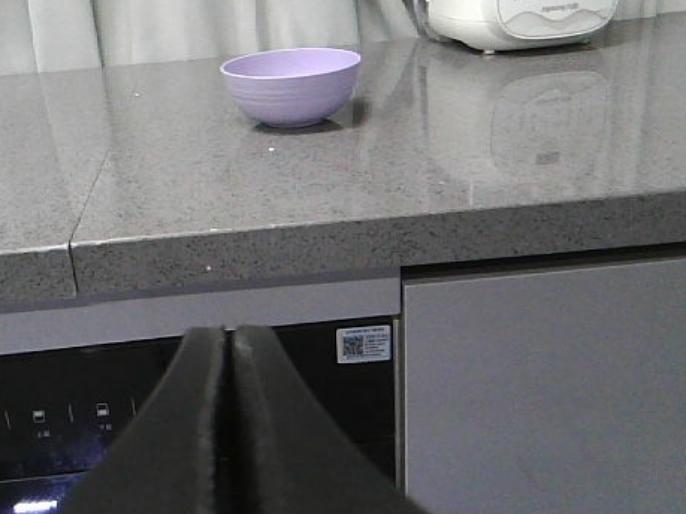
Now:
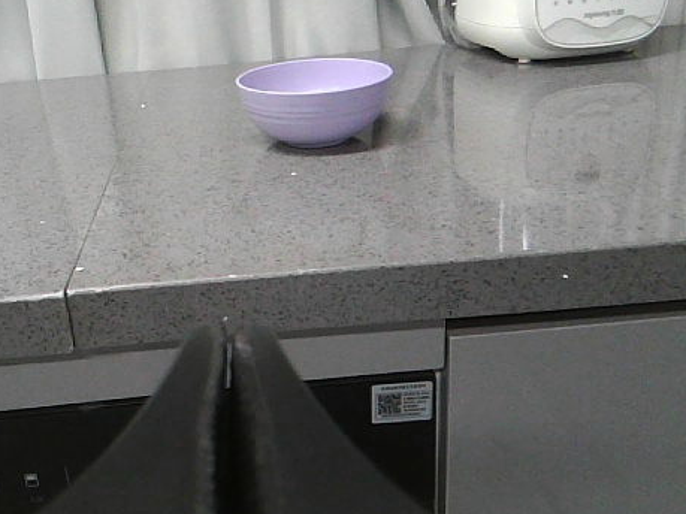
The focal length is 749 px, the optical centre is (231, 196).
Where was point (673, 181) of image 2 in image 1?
[602, 151]
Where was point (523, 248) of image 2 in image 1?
[466, 205]
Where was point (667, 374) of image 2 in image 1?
[594, 317]
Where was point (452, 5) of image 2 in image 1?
[425, 1]
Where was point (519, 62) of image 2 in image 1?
[484, 53]
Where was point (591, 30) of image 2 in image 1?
[548, 23]
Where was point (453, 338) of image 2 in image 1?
[407, 286]
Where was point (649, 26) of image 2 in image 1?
[602, 19]
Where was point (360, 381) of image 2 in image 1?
[327, 326]
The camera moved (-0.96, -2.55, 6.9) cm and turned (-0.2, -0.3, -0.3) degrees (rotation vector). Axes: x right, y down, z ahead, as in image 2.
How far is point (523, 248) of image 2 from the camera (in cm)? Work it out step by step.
In image 1: (466, 205)
Lens distortion: small
Corrected for the turn = (466, 205) rotated by (0.2, 0.3, 0.3) degrees = (470, 204)
Shift in x = 470 − 523 = -53 px
Pixels from centre = 470 − 231 = 239 px
Depth = (focal length × move right − pixels from centre × move ahead) ÷ shift = (749 × (-0.96) − 239 × 6.9) ÷ (-53) = (-719.04 − 1649.1) ÷ (-53) = -2368.14 ÷ (-53) = 44.7 cm
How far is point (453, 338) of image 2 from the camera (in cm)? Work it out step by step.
In image 1: (407, 286)
Lens distortion: small
Corrected for the turn = (407, 286) rotated by (0.2, 0.3, 0.3) degrees = (411, 284)
Shift in y = 284 − 338 = -54 px
Pixels from centre = 284 − 196 = 88 px
Depth = (focal length × move down − pixels from centre × move ahead) ÷ shift = (749 × (-2.55) − 88 × 6.9) ÷ (-54) = (-1909.95 − 607.2) ÷ (-54) = -2517.15 ÷ (-54) = 46.6 cm
